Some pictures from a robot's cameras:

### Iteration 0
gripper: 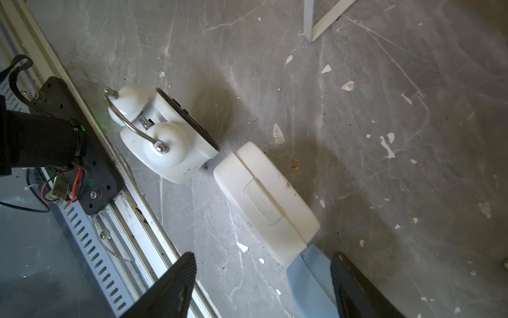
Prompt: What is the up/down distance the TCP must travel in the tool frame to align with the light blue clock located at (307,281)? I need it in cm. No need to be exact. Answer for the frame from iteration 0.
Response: 5 centimetres down


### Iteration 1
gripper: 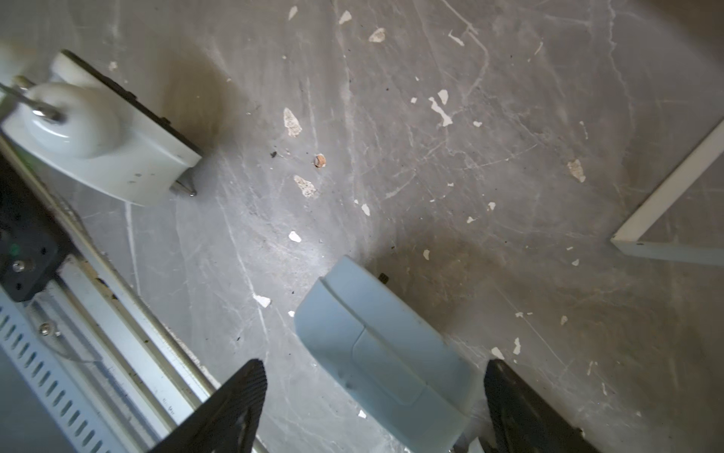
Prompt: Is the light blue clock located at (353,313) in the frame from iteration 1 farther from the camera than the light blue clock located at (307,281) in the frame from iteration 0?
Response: No

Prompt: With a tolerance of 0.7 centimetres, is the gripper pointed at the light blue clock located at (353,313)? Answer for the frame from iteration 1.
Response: No

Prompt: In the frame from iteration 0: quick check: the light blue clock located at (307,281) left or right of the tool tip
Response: Right

